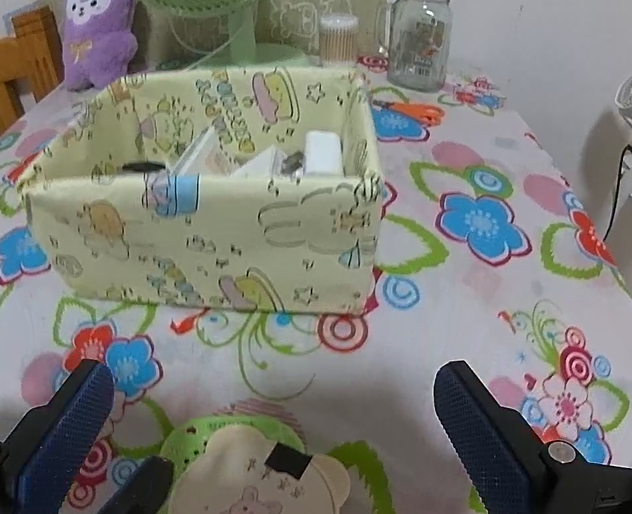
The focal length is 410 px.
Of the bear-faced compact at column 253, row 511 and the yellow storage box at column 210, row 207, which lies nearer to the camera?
bear-faced compact

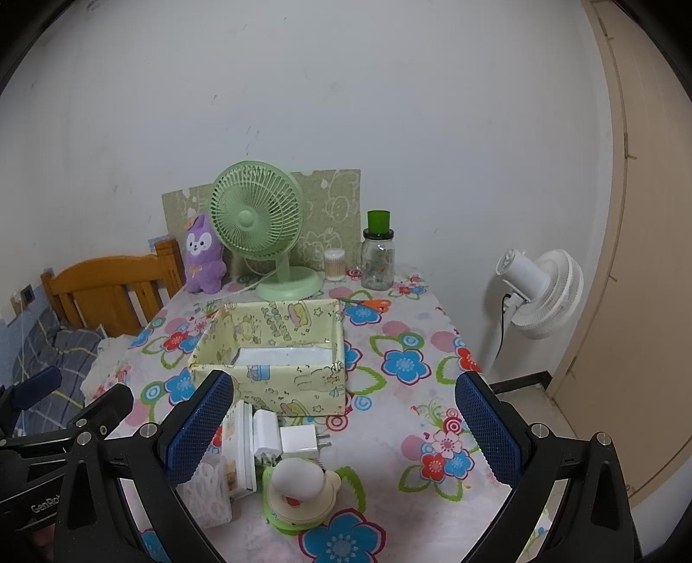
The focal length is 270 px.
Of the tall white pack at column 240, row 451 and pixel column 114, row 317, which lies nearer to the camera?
tall white pack at column 240, row 451

